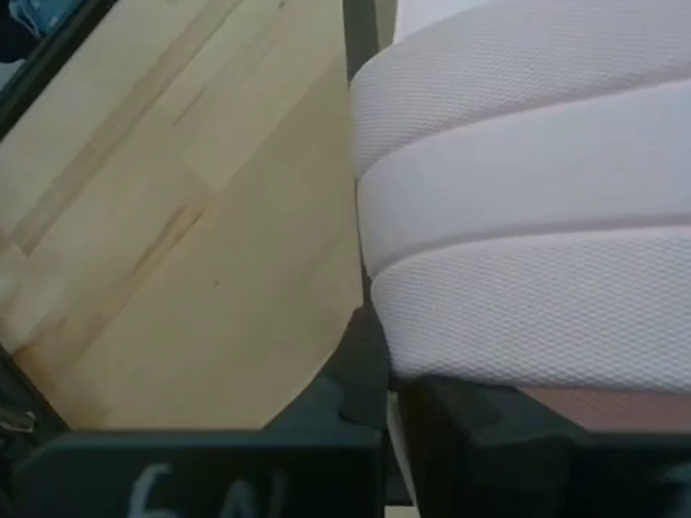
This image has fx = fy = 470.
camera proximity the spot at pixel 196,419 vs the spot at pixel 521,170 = The spot at pixel 521,170
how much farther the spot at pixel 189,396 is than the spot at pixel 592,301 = 27 cm
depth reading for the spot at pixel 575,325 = 7 cm
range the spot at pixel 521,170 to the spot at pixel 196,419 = 32 cm
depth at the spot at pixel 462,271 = 8 cm
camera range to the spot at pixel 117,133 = 37 cm
